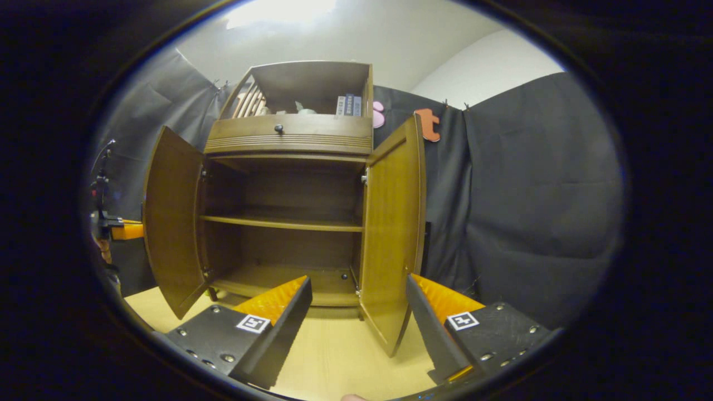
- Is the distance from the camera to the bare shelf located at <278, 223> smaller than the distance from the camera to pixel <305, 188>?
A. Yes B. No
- A.
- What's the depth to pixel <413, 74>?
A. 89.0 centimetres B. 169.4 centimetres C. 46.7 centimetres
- B.
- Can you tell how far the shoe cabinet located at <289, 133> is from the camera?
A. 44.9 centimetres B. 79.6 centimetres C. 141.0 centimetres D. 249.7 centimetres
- A.
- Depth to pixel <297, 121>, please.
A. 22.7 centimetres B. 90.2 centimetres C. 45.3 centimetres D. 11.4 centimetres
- C.
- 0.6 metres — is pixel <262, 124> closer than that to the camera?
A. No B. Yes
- B.
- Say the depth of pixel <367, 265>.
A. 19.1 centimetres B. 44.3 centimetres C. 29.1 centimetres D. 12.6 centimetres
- B.
